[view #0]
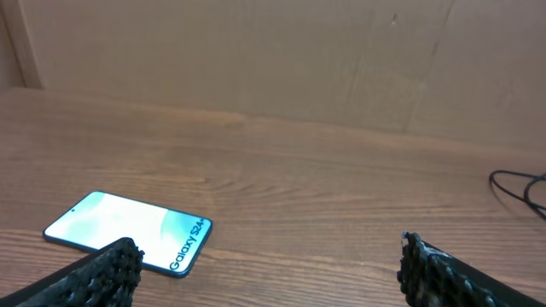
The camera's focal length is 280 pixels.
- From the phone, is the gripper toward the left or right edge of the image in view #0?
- Right
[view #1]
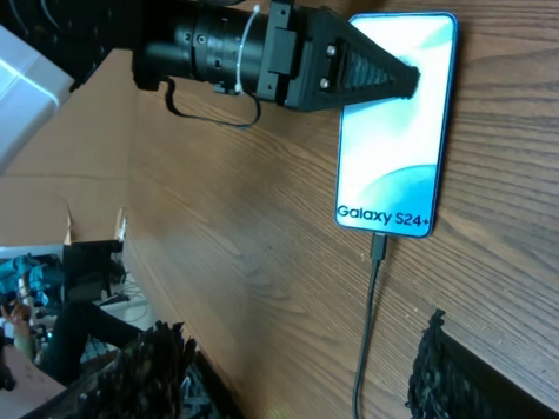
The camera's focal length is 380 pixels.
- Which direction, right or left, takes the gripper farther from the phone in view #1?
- Left
